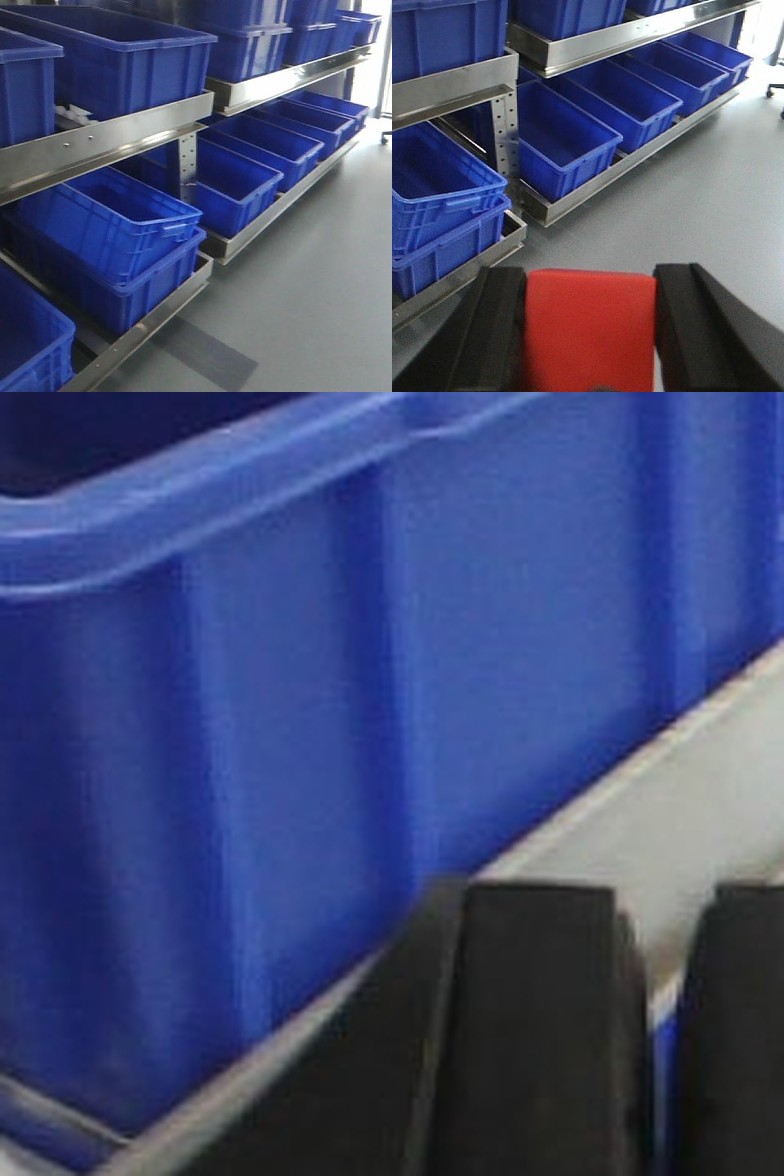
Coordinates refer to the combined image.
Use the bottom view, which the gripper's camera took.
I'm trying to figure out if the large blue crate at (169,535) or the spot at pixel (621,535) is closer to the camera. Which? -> large blue crate at (169,535)
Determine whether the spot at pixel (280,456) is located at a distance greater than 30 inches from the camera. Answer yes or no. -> no
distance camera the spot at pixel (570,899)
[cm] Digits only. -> 12.0
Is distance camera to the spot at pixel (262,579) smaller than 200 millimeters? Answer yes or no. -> no
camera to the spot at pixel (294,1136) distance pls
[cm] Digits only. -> 9.3
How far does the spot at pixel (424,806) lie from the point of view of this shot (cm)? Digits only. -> 49.6
